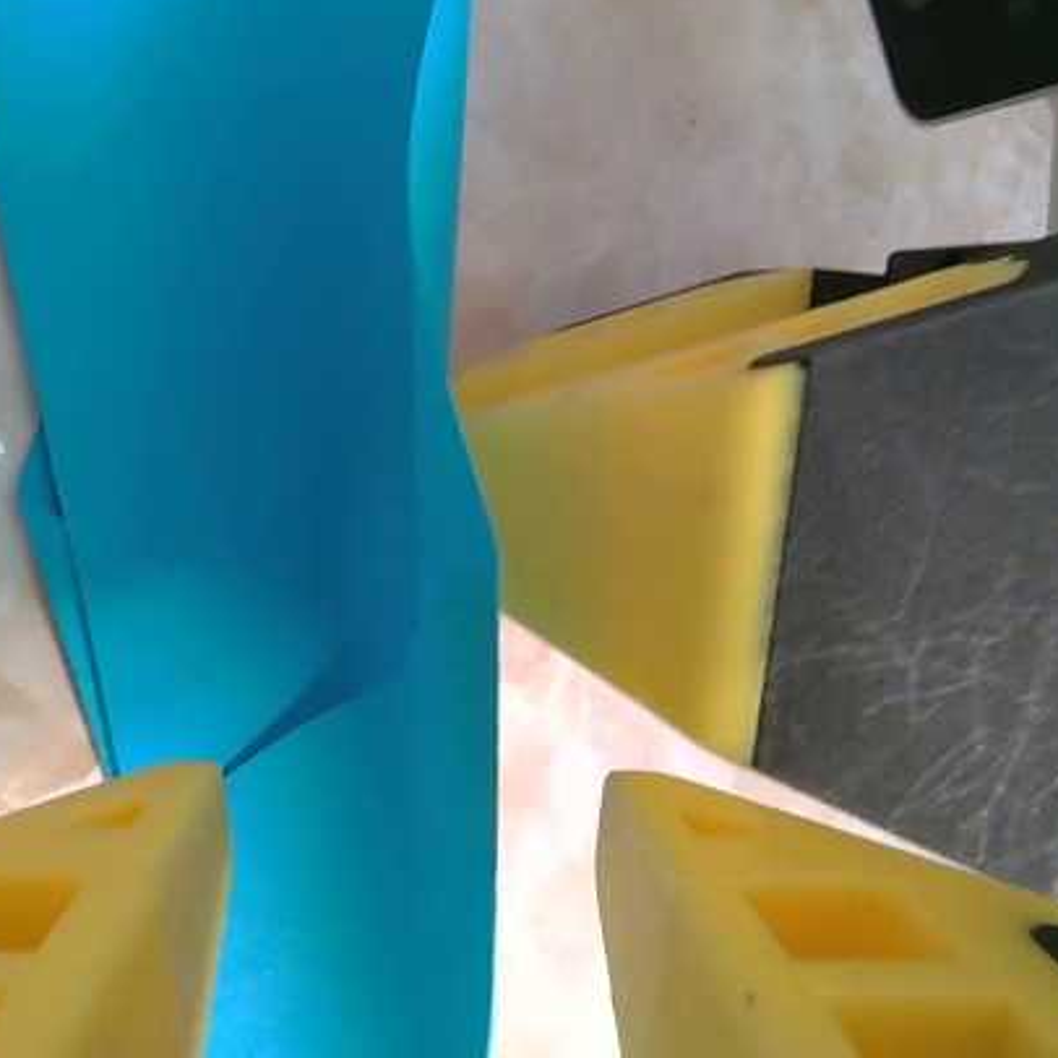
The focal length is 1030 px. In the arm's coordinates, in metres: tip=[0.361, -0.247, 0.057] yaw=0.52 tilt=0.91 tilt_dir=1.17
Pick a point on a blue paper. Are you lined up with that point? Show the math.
Blue paper: at (220, 126)
Going straight down, the gripper lands at: (173, 738)
Error right in the image: about 0.002 m
Error up in the image: about 0.075 m
Image right, in the arm's axes = (cos(yaw), sin(yaw)) = (cos(0.52), sin(0.52)) = (0.868, 0.497)
Image up, in the arm's axes = (-sin(yaw), cos(yaw)) = (-0.497, 0.868)
Move = error right * image right + error up * image up = 0.002 * (0.868, 0.497) + 0.075 * (-0.497, 0.868) = (-0.036, 0.066) m
Goal = tip + move = (0.361, -0.247) + (-0.036, 0.066) = (0.325, -0.181) m
Distance to move = sqrt((-0.036)^2 + 0.066^2) = 0.075 m
Lined up (within 0.02 m)? 0.075 >= 0.02, so no
